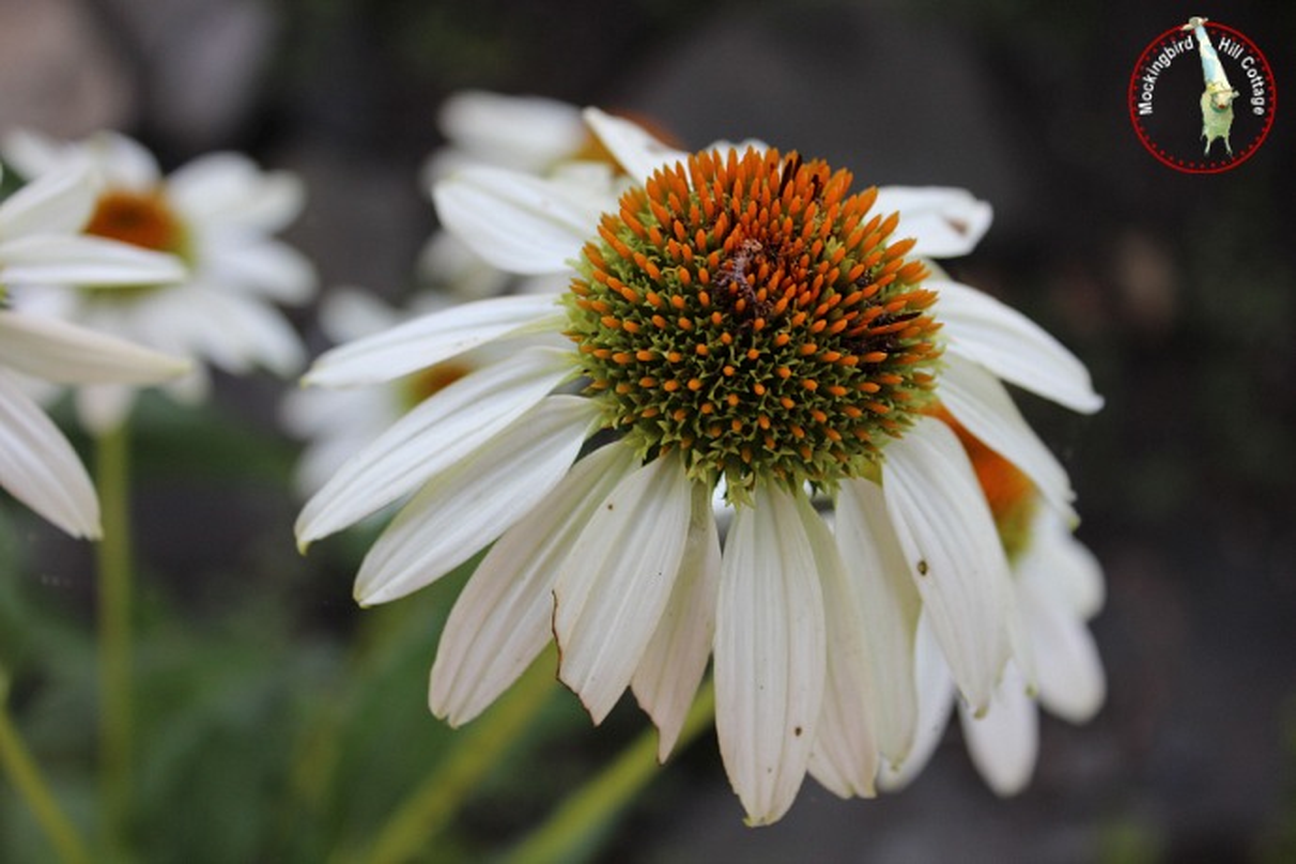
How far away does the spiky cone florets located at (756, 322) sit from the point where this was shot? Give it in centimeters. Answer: 17.8cm
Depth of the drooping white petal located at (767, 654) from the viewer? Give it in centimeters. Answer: 17.5cm
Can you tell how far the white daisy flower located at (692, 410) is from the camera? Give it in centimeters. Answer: 18.1cm
